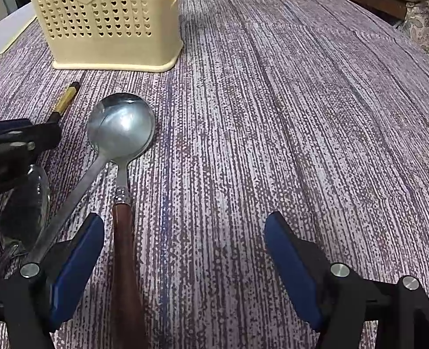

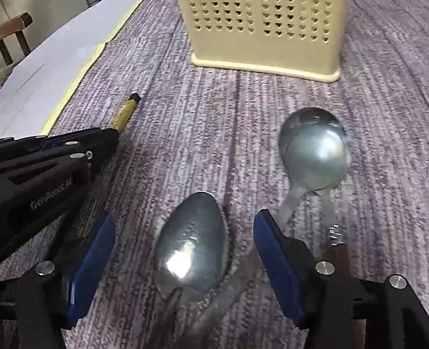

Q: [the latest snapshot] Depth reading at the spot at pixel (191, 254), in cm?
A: 11.1 centimeters
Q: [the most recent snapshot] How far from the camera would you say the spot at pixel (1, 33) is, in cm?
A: 48.9 centimeters
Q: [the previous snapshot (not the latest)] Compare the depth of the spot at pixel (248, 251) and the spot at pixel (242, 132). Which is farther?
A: the spot at pixel (242, 132)
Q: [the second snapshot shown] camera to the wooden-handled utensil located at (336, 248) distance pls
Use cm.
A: 12.0 centimeters
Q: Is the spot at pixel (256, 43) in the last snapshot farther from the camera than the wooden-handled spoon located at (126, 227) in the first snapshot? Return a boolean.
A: true
